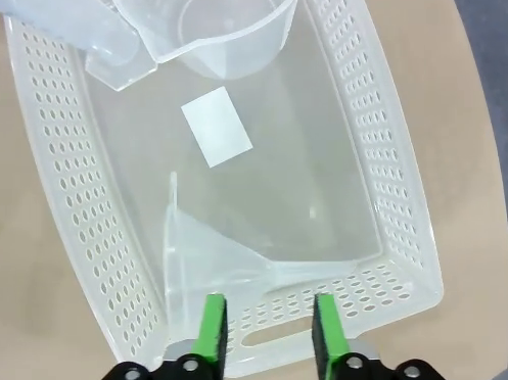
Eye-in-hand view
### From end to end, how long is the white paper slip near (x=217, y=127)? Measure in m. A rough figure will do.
0.05 m.

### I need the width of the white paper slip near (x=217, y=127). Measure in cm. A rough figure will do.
4 cm.

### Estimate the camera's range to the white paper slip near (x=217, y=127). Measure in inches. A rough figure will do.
10 in.

